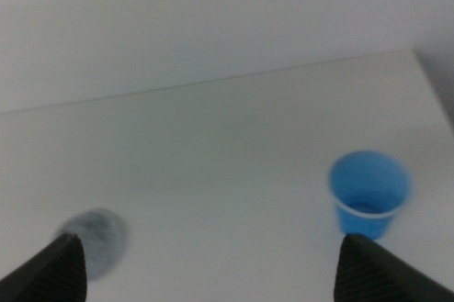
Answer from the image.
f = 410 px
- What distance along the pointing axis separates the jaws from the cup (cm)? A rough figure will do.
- roughly 28 centimetres
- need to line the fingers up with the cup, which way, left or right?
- right
